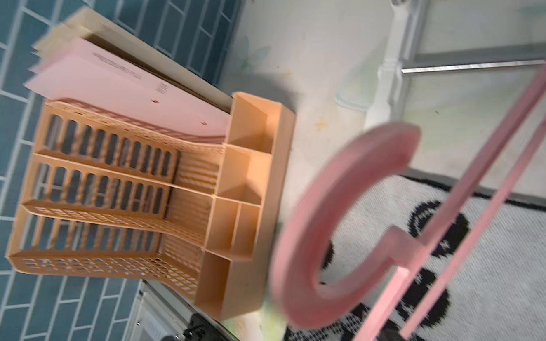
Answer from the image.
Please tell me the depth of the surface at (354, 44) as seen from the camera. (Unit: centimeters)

46 centimeters.

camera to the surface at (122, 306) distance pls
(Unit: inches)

25 inches.

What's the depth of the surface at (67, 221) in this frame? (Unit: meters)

0.50 meters.

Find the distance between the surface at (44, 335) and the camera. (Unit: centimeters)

53 centimeters.

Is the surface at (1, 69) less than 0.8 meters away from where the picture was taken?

Yes.

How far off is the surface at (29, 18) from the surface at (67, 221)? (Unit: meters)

0.31 meters.

